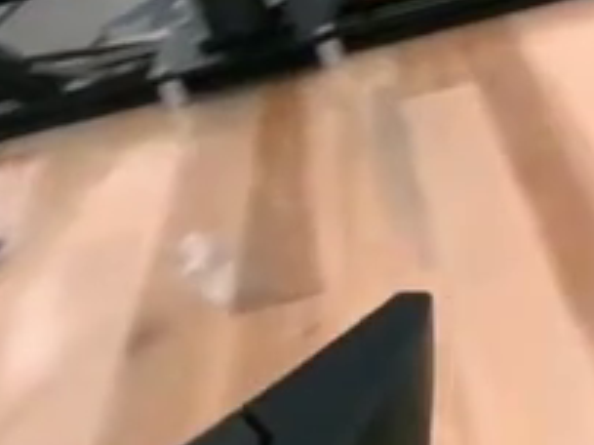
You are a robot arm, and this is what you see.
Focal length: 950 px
the surface at (498,303) z distance from camera - 355 mm
the surface at (551,408) depth value - 298 mm
closer: the surface at (361,133) or the surface at (332,408) - The surface at (332,408)
range to the surface at (57,384) - 402 mm
distance from camera to the surface at (329,159) - 509 mm
spatial distance the surface at (498,303) to the surface at (361,133) - 195 mm
